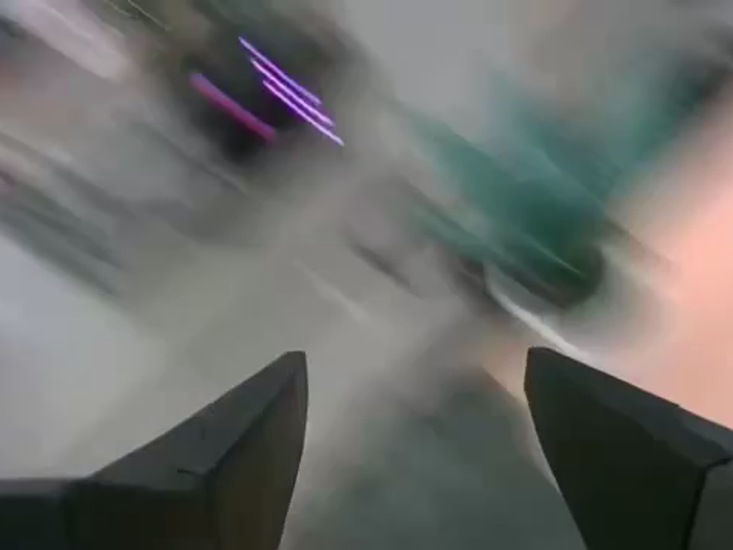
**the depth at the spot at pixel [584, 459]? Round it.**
3 in

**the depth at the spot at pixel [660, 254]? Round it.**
18 in

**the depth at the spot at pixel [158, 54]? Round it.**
64 in

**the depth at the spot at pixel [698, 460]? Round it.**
2 in

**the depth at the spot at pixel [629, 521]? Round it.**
3 in

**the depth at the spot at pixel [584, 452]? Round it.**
3 in

